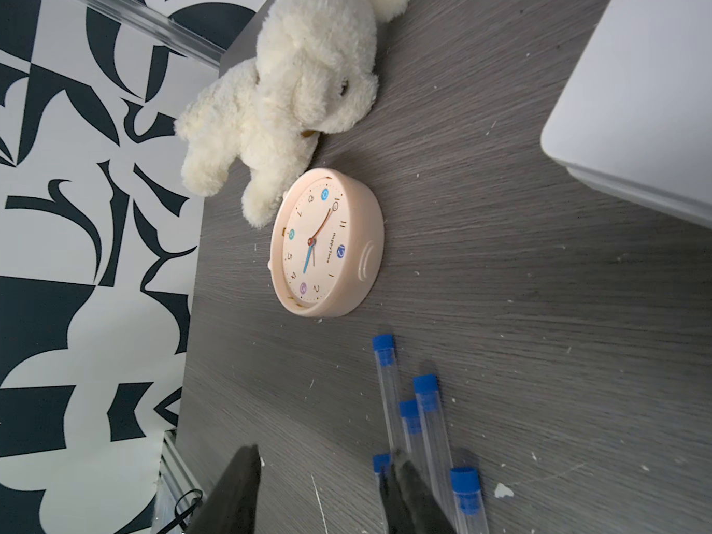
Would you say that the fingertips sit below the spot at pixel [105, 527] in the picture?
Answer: No.
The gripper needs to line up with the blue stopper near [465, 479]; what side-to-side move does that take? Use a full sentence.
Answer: The left/right gap between the gripper fingers and the blue stopper near [465, 479] measures 7.5 cm right.
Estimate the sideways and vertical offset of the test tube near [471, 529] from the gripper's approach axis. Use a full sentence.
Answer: To center the test tube near [471, 529] on the tool axis, the gripper moves 7.8 cm right and 12.3 cm down.
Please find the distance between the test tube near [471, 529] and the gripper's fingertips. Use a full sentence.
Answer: The Euclidean distance from the gripper fingertips to the test tube near [471, 529] is 15.4 cm.
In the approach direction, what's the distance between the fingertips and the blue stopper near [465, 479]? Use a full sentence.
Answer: The forward offset of the blue stopper near [465, 479] from the gripper's fingertips along the gripper's axis is 6.4 cm.
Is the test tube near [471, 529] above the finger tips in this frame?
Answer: No.
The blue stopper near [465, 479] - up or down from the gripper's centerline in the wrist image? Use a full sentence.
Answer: From the wrist cam's viewpoint, getting the tool on the blue stopper near [465, 479] means going down.
